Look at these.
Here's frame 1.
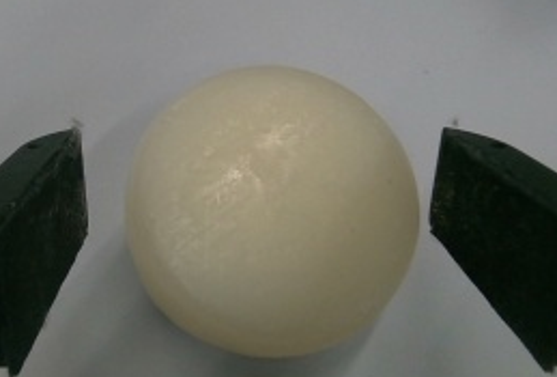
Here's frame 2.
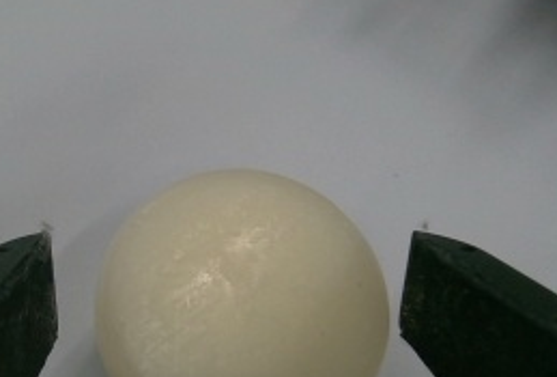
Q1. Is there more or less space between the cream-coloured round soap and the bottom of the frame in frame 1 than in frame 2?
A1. more

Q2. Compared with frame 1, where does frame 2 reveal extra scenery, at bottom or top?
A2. top

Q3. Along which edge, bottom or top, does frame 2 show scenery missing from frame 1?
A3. top

